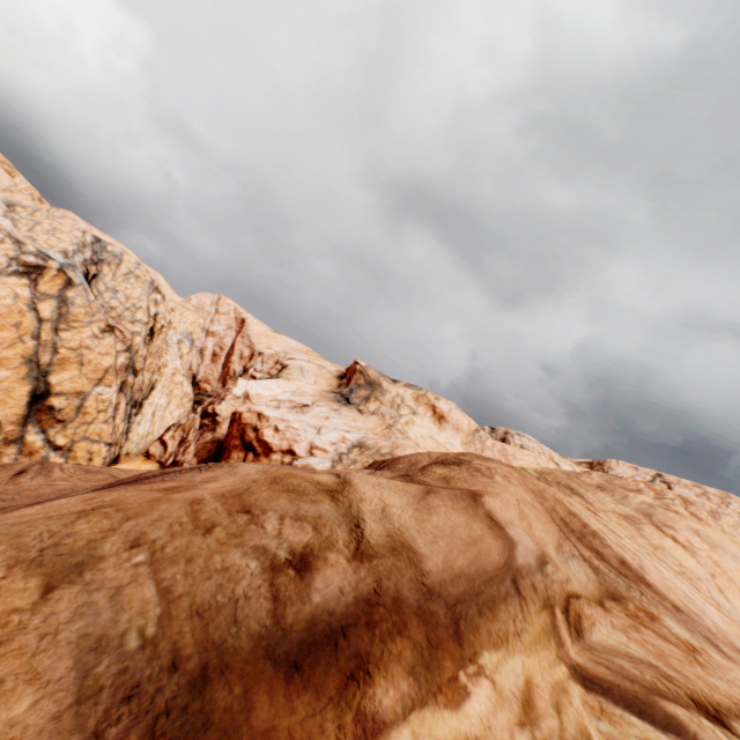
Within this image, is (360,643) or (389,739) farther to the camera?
(360,643)

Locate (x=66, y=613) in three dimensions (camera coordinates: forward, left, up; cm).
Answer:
(233, 191, -154)

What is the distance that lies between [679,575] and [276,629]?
7.78 m

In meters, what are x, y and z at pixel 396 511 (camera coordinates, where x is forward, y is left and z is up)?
(4.16, -0.29, -1.59)

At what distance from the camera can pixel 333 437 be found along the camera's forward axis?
2609 centimetres

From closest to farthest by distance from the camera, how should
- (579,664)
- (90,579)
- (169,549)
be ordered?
(90,579) → (169,549) → (579,664)

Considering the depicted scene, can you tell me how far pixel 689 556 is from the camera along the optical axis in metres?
7.65

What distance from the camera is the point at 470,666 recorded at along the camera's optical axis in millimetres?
2971

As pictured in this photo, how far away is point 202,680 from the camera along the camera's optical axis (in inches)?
89.3

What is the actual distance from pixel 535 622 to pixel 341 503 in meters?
2.25

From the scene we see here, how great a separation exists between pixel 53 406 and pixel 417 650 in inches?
1166

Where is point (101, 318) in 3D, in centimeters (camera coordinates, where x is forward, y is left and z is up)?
(2552, 1854, 355)

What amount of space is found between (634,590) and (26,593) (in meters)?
6.53

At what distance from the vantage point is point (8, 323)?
69.4 ft

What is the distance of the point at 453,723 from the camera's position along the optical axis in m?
2.59

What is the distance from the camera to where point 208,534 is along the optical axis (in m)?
3.38

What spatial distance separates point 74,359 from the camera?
79.9ft

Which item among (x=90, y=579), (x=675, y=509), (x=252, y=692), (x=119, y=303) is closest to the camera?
(x=252, y=692)

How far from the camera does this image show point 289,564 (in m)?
3.14

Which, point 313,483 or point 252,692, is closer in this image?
point 252,692

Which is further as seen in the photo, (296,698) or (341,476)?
(341,476)

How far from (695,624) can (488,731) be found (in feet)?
13.2

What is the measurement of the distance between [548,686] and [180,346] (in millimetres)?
45955
